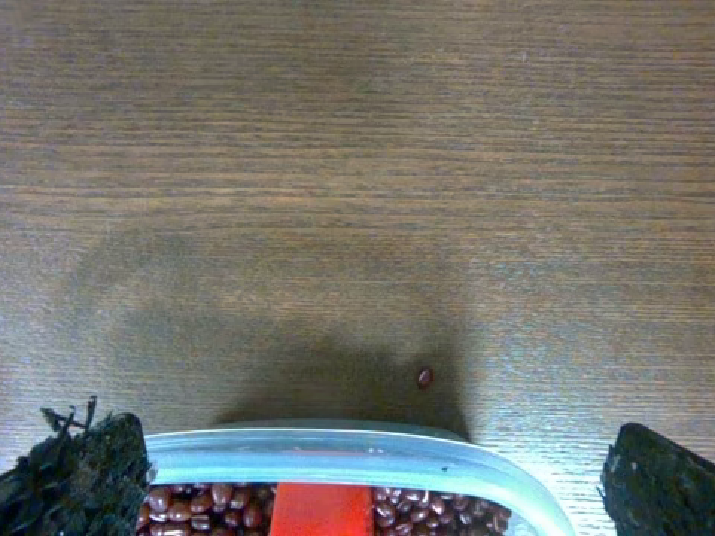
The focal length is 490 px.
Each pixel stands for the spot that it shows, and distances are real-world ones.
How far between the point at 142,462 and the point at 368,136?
5.66 inches

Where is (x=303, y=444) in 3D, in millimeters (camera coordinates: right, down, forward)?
(-15, 49, 136)

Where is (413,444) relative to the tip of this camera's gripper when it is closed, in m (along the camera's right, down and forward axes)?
(0.011, 0.015, 0.041)

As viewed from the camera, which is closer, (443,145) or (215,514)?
(215,514)

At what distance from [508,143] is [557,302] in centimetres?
6.8

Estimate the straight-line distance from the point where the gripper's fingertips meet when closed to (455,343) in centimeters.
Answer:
11.1

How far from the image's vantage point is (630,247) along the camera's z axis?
0.629ft

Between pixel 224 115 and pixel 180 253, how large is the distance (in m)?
0.060

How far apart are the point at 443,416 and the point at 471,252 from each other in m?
0.070

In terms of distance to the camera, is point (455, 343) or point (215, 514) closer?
point (215, 514)

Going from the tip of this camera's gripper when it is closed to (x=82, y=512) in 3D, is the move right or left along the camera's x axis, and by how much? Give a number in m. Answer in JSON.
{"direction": "left", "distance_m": 0.049}

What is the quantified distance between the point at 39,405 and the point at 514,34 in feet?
0.830

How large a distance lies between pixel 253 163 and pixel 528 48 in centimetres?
12.0

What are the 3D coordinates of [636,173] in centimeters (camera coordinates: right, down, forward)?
(11.4, -3.8, 19.0)

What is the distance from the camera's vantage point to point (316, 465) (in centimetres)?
13.2

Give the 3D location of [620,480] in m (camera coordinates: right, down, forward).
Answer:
(0.050, 0.040, 0.089)

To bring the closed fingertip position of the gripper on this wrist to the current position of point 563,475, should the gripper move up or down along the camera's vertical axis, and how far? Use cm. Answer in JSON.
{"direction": "down", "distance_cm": 5.4}

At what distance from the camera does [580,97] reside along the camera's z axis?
19.0cm

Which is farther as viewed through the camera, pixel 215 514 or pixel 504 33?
pixel 504 33

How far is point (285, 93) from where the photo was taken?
19.8cm

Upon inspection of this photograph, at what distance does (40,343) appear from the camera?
0.212 m

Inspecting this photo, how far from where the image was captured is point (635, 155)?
0.189 metres

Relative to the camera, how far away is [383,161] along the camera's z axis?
0.197 meters

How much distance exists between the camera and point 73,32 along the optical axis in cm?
20.3

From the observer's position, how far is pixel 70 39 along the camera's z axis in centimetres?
20.3
